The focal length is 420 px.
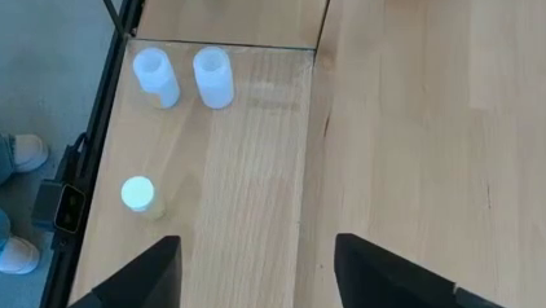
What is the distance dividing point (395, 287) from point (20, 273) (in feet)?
4.594

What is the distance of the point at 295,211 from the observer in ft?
1.255

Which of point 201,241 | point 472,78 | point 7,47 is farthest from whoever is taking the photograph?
point 7,47

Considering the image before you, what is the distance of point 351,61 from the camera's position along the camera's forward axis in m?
0.489

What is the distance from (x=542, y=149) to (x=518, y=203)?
66mm

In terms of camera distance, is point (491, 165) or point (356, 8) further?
point (356, 8)

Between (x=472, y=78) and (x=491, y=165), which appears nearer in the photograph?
(x=491, y=165)

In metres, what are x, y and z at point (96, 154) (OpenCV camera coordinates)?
(-0.188, 0.000, 0.425)

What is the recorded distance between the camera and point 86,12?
5.176ft

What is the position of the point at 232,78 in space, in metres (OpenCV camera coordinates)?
(-0.039, -0.070, 0.392)

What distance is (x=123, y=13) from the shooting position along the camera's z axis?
1.646 ft

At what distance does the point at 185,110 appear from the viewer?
0.413m

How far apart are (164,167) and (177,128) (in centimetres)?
4.2

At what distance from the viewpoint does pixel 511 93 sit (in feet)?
1.571

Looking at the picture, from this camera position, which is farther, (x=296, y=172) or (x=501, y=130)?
(x=501, y=130)

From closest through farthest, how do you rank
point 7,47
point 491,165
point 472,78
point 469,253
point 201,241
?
1. point 201,241
2. point 469,253
3. point 491,165
4. point 472,78
5. point 7,47

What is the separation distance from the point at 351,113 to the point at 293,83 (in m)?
0.080

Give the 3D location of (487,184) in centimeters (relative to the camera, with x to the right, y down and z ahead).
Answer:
(21.2, 3.2, 44.4)

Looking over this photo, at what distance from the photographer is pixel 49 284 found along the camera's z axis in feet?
1.263

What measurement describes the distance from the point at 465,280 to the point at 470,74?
0.221m

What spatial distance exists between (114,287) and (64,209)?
35.2 cm

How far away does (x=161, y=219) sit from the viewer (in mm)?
375

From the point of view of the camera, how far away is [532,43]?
1.642 ft
